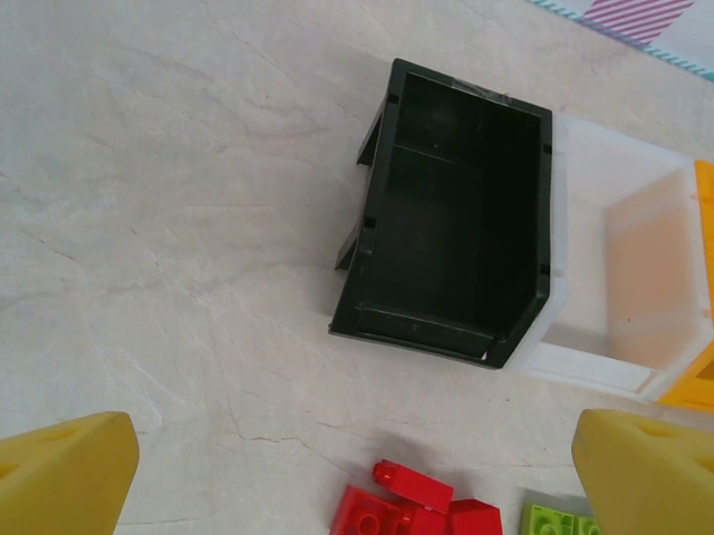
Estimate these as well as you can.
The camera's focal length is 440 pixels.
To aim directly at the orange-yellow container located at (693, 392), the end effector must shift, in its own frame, down.
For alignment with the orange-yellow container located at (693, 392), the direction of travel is right.
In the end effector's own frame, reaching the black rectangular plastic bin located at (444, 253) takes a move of 7.3 cm right, 6.6 cm down and 24.3 cm forward.
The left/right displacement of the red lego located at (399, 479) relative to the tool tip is 2.8 cm right.
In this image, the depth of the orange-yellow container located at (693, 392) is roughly 30.9 cm.
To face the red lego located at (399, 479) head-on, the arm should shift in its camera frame down.
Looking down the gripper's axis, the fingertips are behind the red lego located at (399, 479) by 10.8 cm.
